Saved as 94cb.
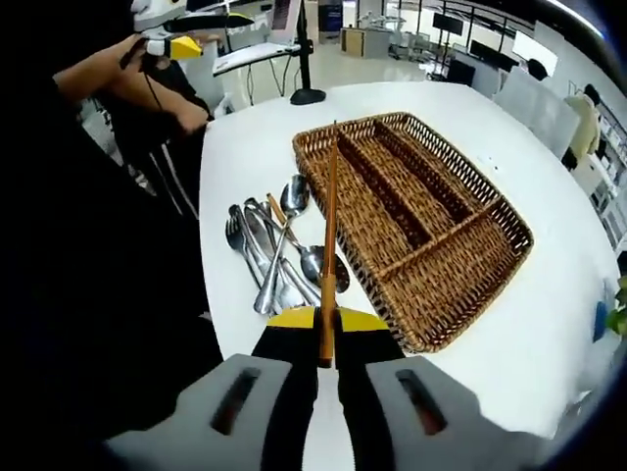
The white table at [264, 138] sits 41.2 centimetres from the camera.
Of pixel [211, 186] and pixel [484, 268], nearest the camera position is pixel [484, 268].
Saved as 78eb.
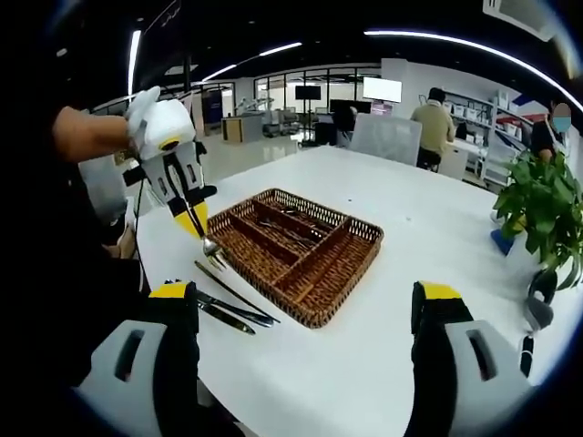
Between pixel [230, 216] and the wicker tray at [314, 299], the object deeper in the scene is pixel [230, 216].
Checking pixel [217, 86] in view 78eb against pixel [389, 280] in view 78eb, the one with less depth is pixel [389, 280] in view 78eb.
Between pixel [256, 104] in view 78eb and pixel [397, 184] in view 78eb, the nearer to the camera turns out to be pixel [397, 184] in view 78eb.
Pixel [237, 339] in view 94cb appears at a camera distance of 19.0 centimetres.
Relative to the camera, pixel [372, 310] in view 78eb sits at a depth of 26.9 centimetres.
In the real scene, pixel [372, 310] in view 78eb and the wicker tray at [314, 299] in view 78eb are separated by 10.0 centimetres, point to point.
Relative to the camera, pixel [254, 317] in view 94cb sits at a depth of 20.7 centimetres.
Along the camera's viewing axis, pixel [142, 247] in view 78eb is 38.8 centimetres out.
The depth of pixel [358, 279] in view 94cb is 23.3 centimetres.
